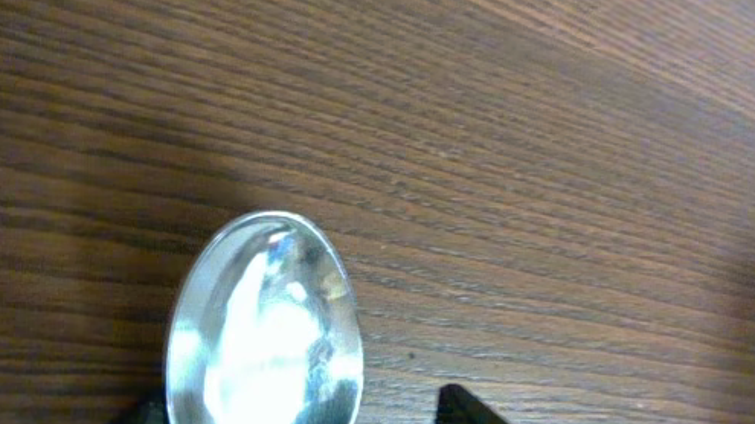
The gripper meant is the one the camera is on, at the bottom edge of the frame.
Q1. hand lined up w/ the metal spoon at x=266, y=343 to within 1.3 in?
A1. yep

